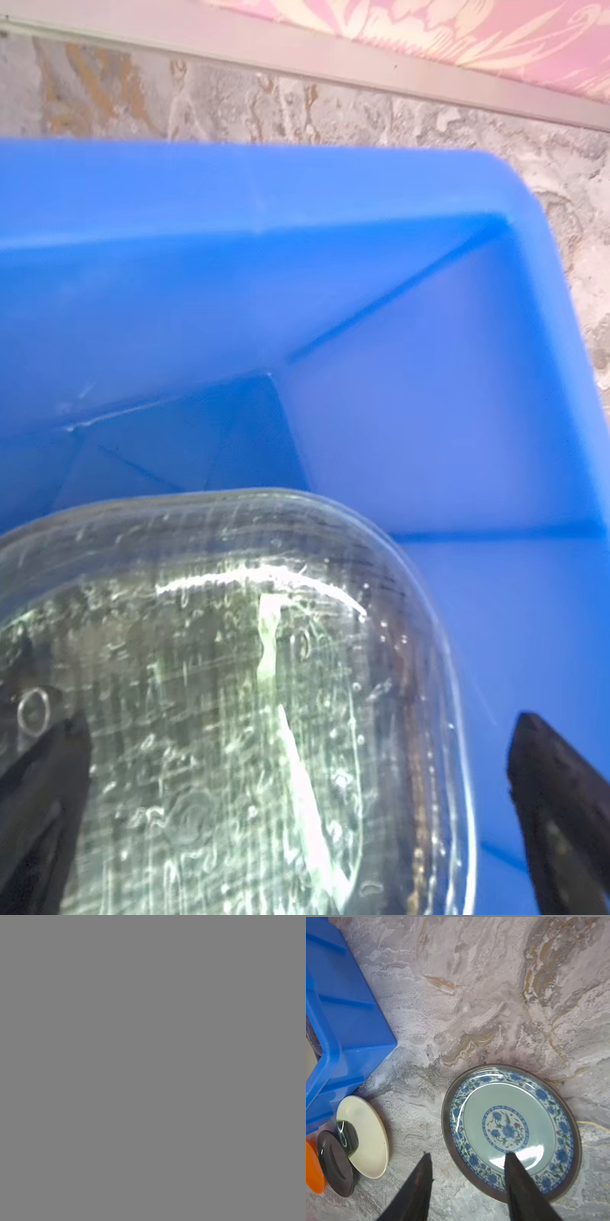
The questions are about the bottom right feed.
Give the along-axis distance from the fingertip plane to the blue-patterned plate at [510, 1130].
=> About 8.4 cm, forward only.
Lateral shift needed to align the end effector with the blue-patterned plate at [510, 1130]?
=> Close to 5.0 cm right.
